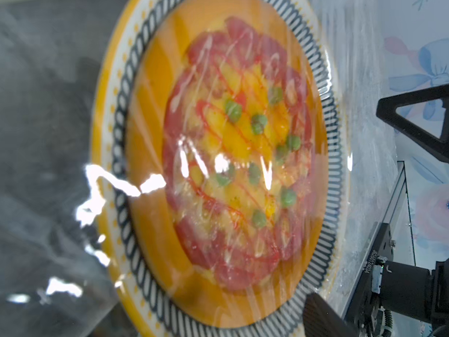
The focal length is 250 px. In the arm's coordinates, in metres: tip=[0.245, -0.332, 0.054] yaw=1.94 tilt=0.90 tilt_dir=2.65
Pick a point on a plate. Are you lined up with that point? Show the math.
Plate: pixel (224, 332)
Going straight down, the gripper lands at: (189, 285)
Error right in the image ≈ 0.019 m
Error up in the image ≈ -0.026 m
Image right, in the arm's axes = (cos(yaw), sin(yaw)) = (cos(1.94), sin(1.94)) = (-0.361, 0.933)
Image up, in the arm's axes = (-sin(yaw), cos(yaw)) = (-0.933, -0.361)
Move = error right × image right + error up × image up = 0.019 × (-0.361, 0.933) + (-0.026) × (-0.933, -0.361) = (0.017, 0.027) m
Target = tip + move = (0.245, -0.332) + (0.017, 0.027) = (0.262, -0.305) m
Distance to move = √(0.017² + 0.027²) = 0.032 m
Lined up (within 0.02 m)? 0.032 ≥ 0.02, so no
